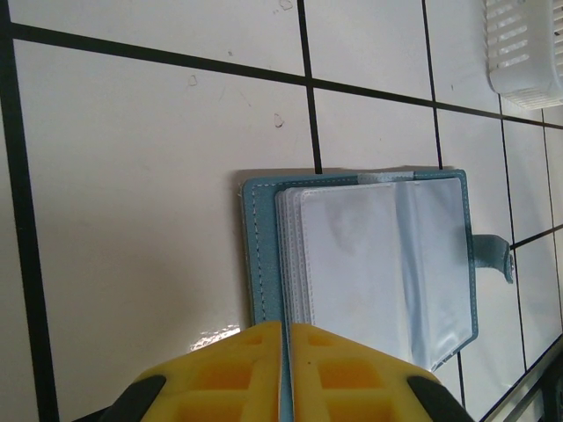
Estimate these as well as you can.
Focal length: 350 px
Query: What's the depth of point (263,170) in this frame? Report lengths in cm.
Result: It's roughly 12.7cm from the lens.
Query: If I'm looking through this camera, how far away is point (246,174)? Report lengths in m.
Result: Around 0.122m.
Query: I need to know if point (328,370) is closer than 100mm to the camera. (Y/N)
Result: Y.
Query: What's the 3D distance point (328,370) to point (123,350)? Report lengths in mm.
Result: The distance is about 59mm.
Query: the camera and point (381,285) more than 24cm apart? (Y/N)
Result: N.
